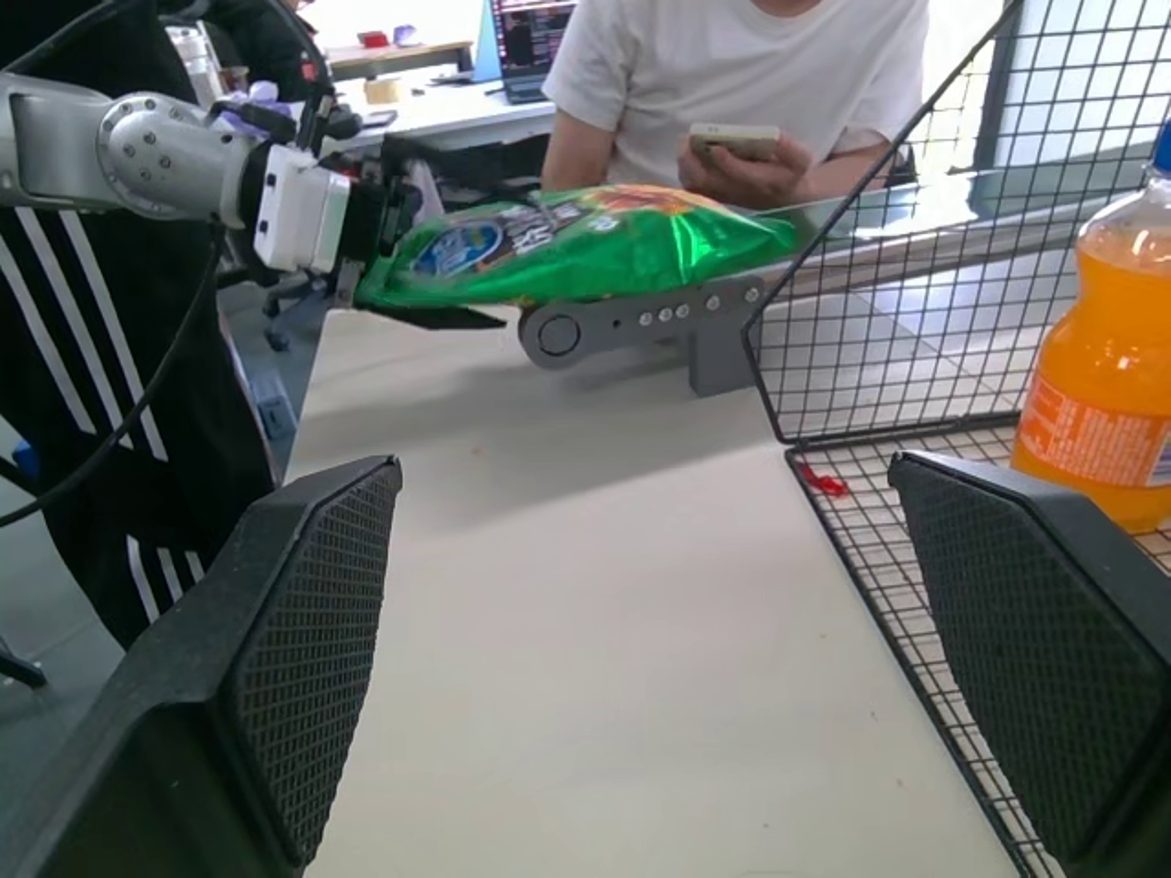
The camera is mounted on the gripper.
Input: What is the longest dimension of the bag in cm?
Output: 23.0 cm
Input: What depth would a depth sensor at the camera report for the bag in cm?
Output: 36.2 cm
